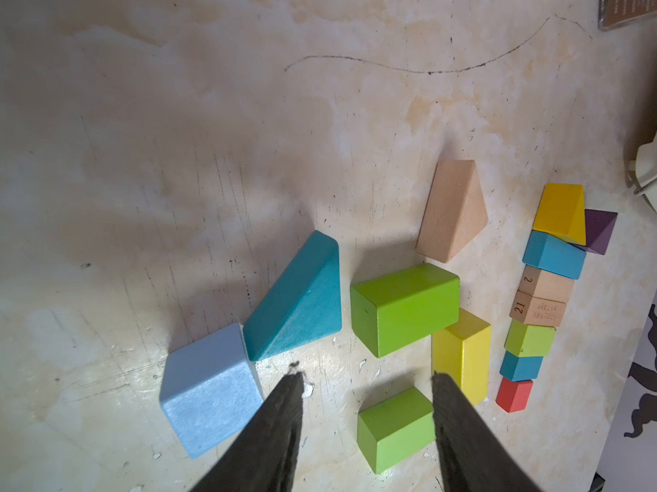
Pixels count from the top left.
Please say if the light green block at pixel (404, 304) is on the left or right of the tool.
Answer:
right
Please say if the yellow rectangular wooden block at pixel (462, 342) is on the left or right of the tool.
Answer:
right
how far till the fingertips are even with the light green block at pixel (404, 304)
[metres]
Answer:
0.053 m
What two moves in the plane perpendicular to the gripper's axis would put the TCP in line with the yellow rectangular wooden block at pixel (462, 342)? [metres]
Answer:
right 0.067 m, down 0.054 m
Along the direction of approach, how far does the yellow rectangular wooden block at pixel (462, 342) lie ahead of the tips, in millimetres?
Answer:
71 mm
